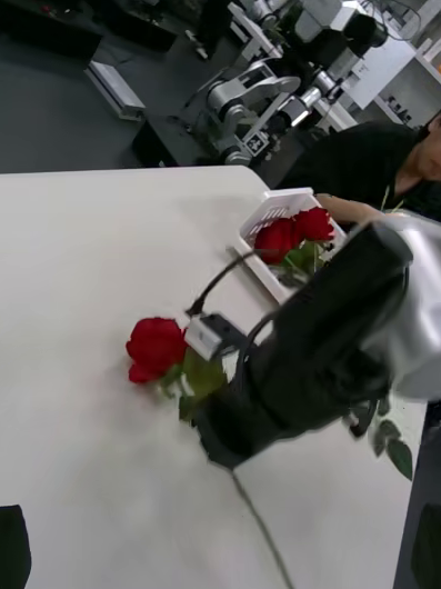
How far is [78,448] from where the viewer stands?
0.40 metres

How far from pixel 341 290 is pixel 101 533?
0.947ft

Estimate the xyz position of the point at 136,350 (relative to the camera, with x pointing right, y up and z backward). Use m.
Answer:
(-0.089, -0.059, -0.460)

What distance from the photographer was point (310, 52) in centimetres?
205.7

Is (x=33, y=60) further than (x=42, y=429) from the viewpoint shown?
Yes

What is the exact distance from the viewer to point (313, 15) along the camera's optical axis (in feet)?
6.50

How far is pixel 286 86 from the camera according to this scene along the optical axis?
6.970 feet

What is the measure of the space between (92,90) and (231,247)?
2166 mm

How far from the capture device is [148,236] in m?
0.68

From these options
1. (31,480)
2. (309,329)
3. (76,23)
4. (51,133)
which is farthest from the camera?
(76,23)

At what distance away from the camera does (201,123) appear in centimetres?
251.1

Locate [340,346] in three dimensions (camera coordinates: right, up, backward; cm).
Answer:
(7.6, -3.3, -27.6)

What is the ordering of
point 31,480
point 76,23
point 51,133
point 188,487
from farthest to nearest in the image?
point 76,23, point 51,133, point 188,487, point 31,480

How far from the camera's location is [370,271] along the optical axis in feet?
0.85

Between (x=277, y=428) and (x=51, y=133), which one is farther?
(x=51, y=133)

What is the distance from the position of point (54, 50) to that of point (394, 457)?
8.797ft

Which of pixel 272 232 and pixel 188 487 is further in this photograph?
pixel 272 232

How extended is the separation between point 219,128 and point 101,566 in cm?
212.2

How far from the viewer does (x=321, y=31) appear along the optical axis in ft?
6.52

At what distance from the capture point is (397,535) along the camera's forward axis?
61.4 centimetres

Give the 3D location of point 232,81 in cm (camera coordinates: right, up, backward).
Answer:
(5.8, 101.5, -208.4)

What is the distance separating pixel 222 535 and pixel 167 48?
4.11 meters

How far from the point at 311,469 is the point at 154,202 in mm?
489
